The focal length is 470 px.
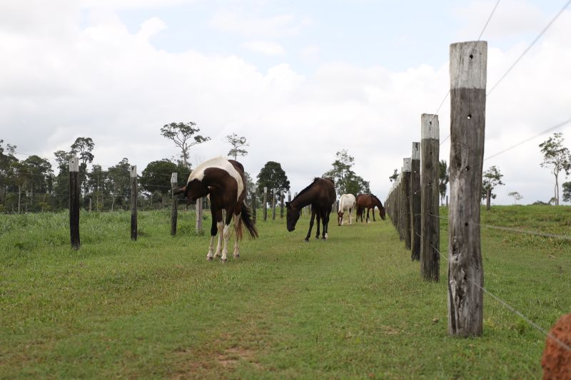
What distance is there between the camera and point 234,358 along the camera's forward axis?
4156 mm

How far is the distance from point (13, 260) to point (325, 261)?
250 inches

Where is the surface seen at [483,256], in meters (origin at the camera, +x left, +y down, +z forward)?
(-4.78, 1.60, 11.45)

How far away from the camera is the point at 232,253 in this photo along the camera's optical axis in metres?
11.5

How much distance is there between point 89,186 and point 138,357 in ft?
142

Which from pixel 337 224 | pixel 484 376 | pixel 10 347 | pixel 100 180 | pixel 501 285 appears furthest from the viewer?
pixel 100 180

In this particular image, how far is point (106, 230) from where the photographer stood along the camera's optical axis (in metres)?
14.3

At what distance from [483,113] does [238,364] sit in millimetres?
3259

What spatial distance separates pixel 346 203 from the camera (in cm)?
2667

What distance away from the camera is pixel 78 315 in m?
5.45

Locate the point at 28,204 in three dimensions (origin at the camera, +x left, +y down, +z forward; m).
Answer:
(16.97, 0.94, 31.34)

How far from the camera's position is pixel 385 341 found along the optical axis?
4539mm

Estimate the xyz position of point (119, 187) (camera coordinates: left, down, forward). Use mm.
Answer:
(16786, -217, 47938)

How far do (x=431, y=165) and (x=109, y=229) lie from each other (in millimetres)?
10345

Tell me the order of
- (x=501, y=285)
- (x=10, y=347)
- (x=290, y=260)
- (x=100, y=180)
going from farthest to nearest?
(x=100, y=180) → (x=290, y=260) → (x=501, y=285) → (x=10, y=347)

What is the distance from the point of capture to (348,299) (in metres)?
6.38

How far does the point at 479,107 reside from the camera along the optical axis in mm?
4586

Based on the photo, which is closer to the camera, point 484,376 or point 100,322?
point 484,376

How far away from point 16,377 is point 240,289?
12.4ft

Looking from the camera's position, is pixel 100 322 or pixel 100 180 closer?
pixel 100 322

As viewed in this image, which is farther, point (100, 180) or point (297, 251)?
point (100, 180)

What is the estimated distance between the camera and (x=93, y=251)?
1055 centimetres

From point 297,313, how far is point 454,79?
3.14 meters
